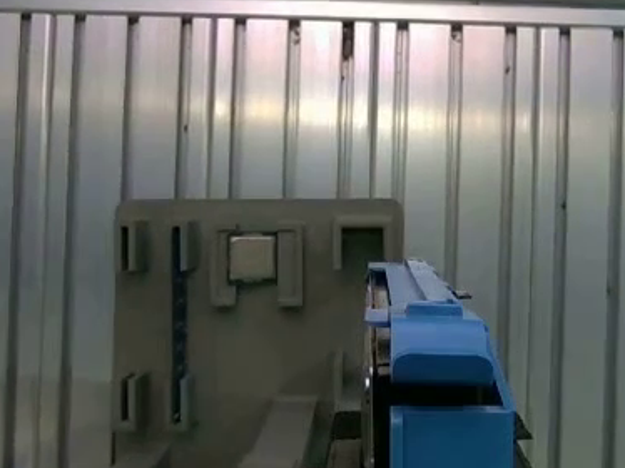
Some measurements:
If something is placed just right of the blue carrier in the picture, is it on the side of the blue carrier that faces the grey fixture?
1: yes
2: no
2
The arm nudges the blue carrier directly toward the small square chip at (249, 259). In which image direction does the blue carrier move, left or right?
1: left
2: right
1
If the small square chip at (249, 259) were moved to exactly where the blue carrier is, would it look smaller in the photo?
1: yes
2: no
2
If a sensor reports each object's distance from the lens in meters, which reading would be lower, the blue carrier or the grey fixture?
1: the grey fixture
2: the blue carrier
2
